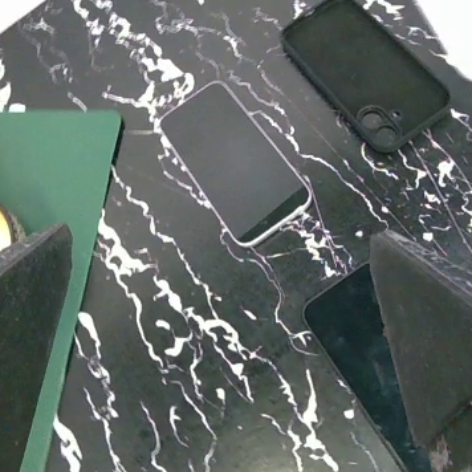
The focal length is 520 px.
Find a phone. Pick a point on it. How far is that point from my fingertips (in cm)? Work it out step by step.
Where the fingertips would meet: pixel (221, 240), depth ≈ 14.9 cm
Phone: pixel (255, 191), depth ≈ 41.4 cm
Ahead = object depth − fingertip depth = 41.4 − 14.9 = 26.5 cm
Right of the fingertips ≈ 2.3 cm
Down from the fingertips ≈ -0.5 cm
Straight-line distance = √(ahead² + right² + down²) = √(26.5² + 2.3² + (-0.5)²) = 26.6 cm
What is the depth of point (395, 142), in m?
0.403
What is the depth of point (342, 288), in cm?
37.3
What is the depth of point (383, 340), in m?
0.353
